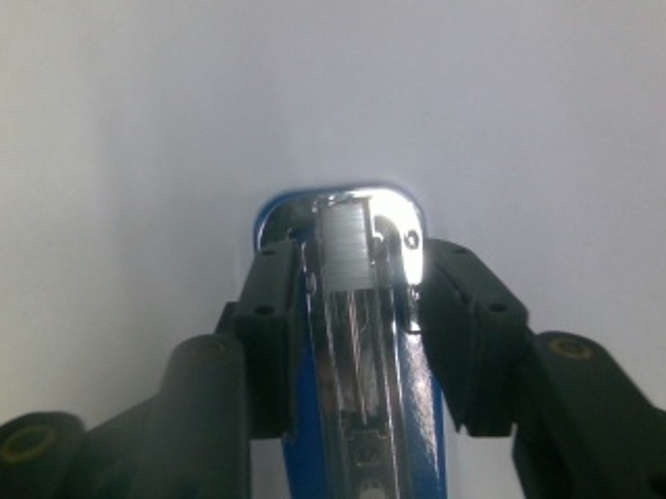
[INFO] 3D distance between the spot at (562, 175) and the spot at (19, 323) (inches): 7.8
[INFO] direct distance the spot at (48, 82)–the spot at (467, 229) (inches): 6.3
[INFO] range the spot at (282, 67) to the spot at (327, 34) (inches): 0.8
[INFO] the spot at (562, 175) camera distance (inches): 6.4
